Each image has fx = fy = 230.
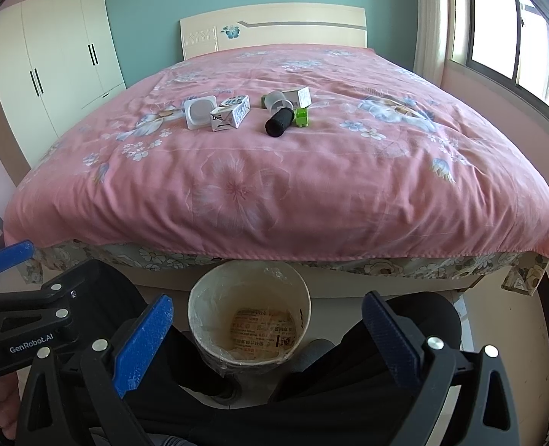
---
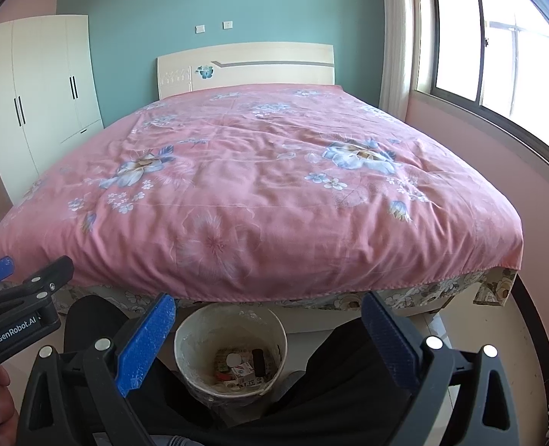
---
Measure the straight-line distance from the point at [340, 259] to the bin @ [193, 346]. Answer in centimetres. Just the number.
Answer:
42.3
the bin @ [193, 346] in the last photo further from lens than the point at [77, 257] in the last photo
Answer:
yes
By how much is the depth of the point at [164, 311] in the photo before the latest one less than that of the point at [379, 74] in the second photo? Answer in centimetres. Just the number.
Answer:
187.5
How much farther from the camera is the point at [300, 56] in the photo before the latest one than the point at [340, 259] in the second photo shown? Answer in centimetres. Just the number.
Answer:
77.2
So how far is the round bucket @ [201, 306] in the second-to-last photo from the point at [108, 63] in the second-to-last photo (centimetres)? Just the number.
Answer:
282.4
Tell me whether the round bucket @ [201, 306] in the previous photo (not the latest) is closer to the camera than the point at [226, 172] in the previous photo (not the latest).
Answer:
no
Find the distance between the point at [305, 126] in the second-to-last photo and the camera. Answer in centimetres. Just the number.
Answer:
39.8
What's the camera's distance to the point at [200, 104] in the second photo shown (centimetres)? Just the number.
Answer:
134.0
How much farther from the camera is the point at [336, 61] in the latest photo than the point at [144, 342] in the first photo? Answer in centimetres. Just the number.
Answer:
185.1
